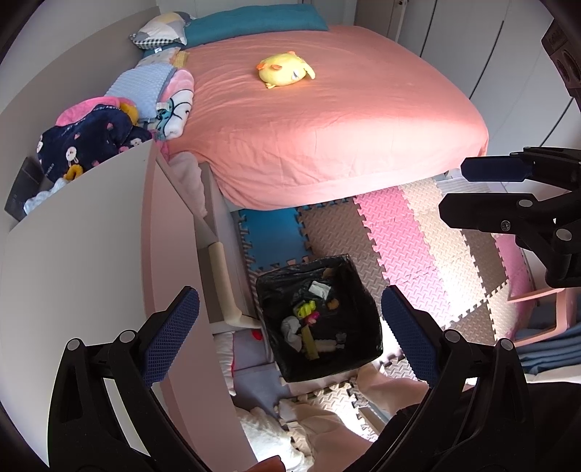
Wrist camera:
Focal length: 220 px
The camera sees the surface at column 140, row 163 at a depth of 21.4 centimeters.
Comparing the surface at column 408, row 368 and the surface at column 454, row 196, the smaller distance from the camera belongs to the surface at column 454, row 196.
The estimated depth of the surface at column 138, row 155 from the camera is 22.1 centimeters.
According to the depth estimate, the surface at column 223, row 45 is 103.8 centimeters from the camera.
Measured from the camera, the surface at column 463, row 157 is 94.9 centimeters away.
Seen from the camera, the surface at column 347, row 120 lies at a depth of 68.3 centimeters.
